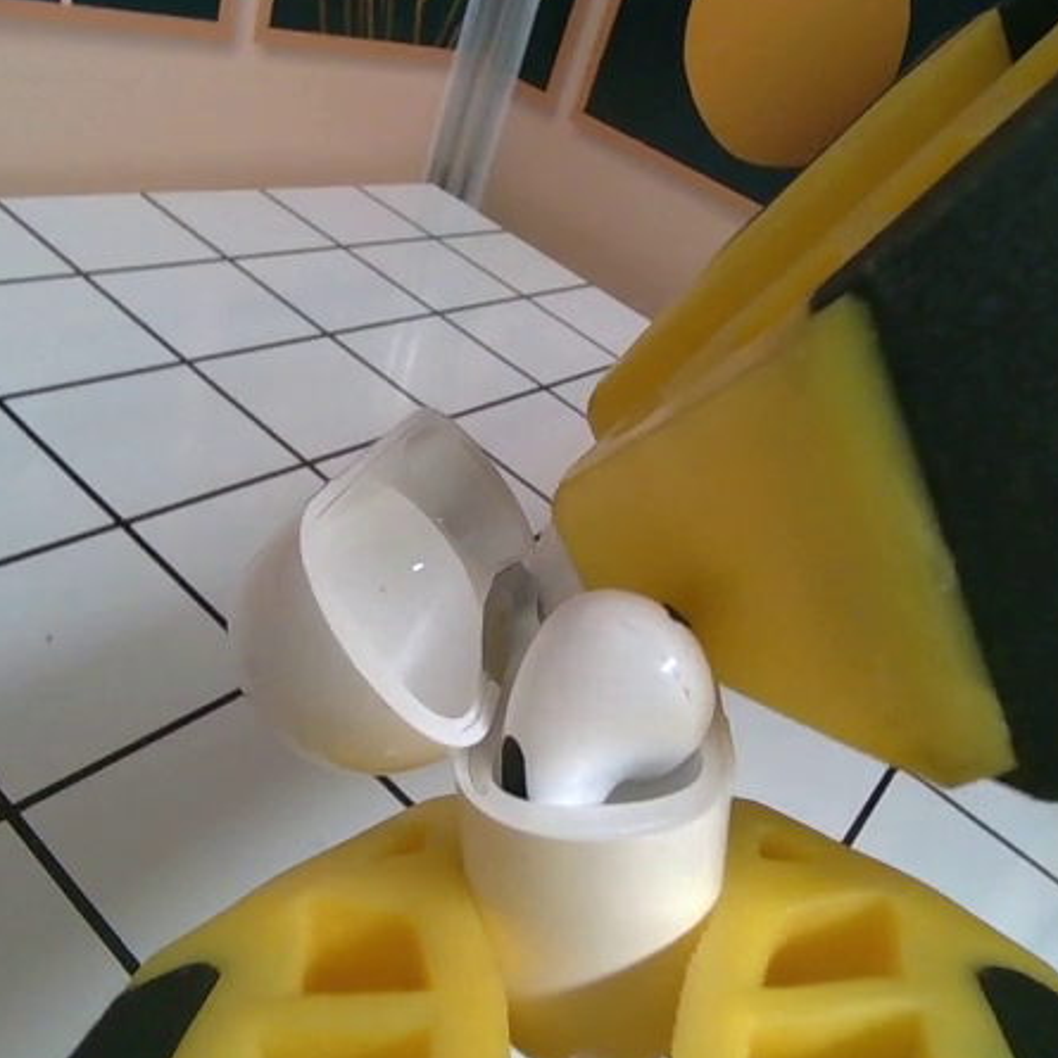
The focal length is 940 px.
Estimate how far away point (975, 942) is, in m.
0.064
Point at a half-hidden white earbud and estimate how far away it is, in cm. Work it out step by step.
Position in the image: (614, 693)
Endpoints: (512, 685), (711, 718)
Apparent size = sqrt((711 - 512)**2 + (718 - 685)**2) = 202 px
Physical size ~ 1.5 cm
Distance = focal length * physical size / apparent size = 940 * 1.5 / 202 = 7.0 cm
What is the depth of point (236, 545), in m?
0.403
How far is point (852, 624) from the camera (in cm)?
6.2
